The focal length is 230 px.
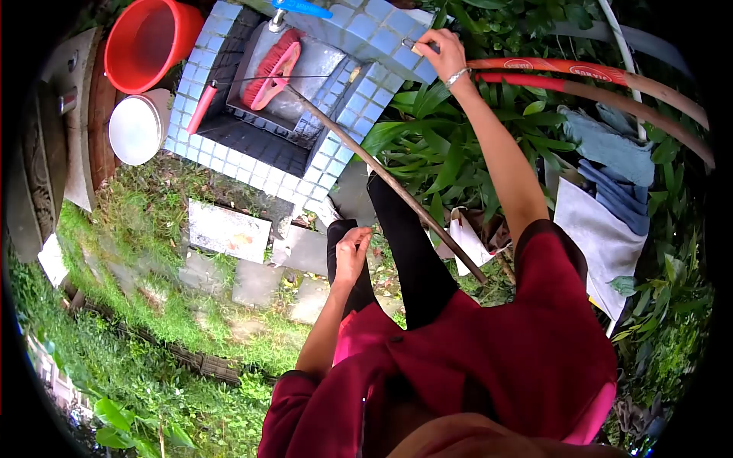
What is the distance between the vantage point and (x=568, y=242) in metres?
0.199

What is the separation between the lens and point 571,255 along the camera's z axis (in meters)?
0.188

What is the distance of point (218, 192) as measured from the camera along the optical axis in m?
1.023

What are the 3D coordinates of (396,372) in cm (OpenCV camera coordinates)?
(3.3, 15.2, 21.3)

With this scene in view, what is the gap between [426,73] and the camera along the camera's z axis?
362 millimetres

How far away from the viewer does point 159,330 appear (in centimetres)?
161.7

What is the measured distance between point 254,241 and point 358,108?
948 mm

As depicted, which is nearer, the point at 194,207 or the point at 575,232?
the point at 575,232

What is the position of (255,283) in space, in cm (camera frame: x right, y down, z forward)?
(-74.9, 37.1, 144.9)

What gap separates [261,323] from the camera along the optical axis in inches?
69.65

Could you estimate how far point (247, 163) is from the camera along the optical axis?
2.051ft

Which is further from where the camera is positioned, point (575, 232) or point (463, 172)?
point (463, 172)

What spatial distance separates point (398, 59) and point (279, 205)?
0.911 m

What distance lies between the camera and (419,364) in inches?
8.19

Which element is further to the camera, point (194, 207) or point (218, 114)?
point (194, 207)

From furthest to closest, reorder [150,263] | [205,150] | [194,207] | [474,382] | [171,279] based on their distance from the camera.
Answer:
[171,279] > [150,263] > [194,207] > [205,150] > [474,382]

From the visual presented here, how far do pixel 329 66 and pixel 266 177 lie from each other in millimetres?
444

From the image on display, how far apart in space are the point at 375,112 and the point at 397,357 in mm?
575

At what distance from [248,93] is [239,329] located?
6.880 feet

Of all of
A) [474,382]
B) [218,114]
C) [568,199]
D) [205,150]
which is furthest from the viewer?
[218,114]

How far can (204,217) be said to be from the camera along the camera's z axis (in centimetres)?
105.3

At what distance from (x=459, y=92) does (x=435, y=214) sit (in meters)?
0.532

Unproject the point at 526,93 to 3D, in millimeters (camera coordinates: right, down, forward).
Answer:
(398, -334, 400)
